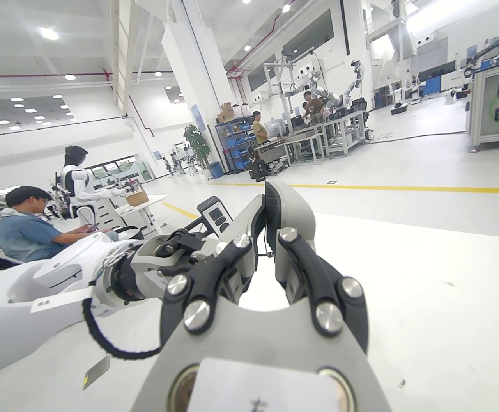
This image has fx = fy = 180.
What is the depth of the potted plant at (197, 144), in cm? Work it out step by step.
Real size ≈ 129.3 cm
Edge pixels: (187, 126), (208, 162)
Apparent size = √((208 - 187)² + (162 - 126)²) = 42 px
Depth = focal length × real size / apparent size = 180 × 129.3 / 42 = 554.1 cm
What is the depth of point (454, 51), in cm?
434.8
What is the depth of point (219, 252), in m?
0.084
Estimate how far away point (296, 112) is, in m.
4.507
